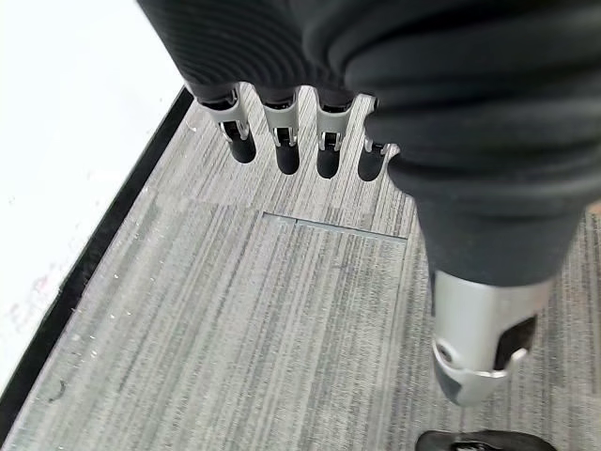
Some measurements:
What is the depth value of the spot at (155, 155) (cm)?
78.3
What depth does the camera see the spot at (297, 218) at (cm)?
63.0
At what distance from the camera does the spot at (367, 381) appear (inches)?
18.7
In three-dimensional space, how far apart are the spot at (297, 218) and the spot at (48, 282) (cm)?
52.2
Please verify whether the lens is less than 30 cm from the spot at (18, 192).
No
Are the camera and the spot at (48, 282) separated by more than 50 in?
No
